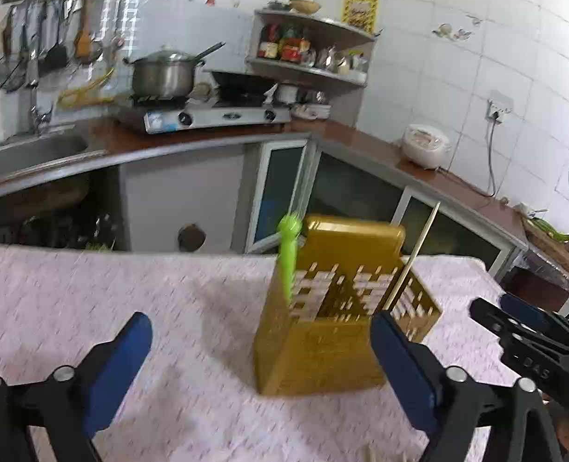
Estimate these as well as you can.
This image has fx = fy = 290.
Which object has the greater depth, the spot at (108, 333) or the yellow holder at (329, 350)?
the spot at (108, 333)
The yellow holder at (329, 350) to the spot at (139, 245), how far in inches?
approx. 36.7 in
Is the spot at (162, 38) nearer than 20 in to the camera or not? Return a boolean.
false
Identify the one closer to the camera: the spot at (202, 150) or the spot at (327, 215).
the spot at (202, 150)
